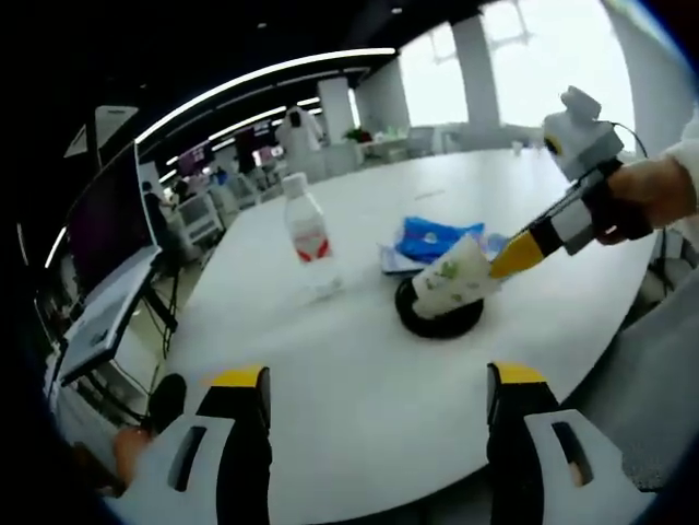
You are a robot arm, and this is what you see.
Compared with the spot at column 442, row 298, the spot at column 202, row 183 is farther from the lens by 94.2in.
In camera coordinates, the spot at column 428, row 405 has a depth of 7.1in.
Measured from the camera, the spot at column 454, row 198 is 22.9in away.
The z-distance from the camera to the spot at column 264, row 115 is 166.3in.
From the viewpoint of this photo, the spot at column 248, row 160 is 96.8in away.
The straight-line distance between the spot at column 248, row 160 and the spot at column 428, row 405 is 126.6in.
